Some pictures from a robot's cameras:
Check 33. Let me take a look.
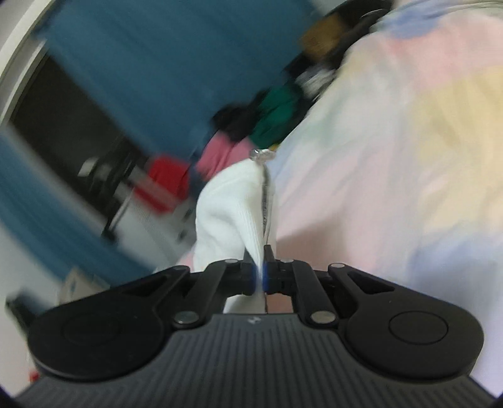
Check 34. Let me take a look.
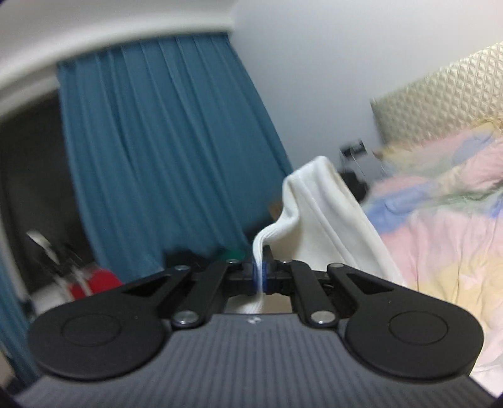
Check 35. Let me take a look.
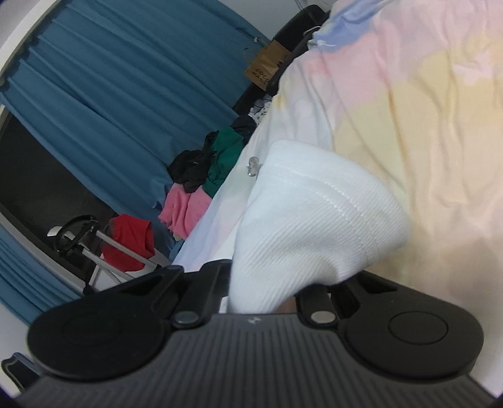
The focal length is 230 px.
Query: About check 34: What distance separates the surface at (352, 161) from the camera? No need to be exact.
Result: Around 1.5 m
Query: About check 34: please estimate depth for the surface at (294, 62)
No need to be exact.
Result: Around 1.6 m
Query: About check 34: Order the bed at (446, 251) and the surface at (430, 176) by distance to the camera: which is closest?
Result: The bed at (446, 251)
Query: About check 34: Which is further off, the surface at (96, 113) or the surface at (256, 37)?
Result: The surface at (256, 37)
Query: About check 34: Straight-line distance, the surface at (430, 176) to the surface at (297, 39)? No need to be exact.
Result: Around 1.4 m
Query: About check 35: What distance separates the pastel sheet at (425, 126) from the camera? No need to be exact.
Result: Around 0.2 m
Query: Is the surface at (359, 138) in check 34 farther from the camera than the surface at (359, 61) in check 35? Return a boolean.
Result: True
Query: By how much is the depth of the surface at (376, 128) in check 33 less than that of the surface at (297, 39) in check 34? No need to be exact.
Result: 1.1 m
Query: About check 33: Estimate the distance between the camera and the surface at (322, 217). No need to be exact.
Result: Around 0.3 m
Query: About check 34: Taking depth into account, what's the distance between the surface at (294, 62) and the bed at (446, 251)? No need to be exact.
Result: Around 1.7 m
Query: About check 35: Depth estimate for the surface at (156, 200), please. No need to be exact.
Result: Around 1.4 m
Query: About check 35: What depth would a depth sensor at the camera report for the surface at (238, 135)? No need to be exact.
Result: Around 1.1 m
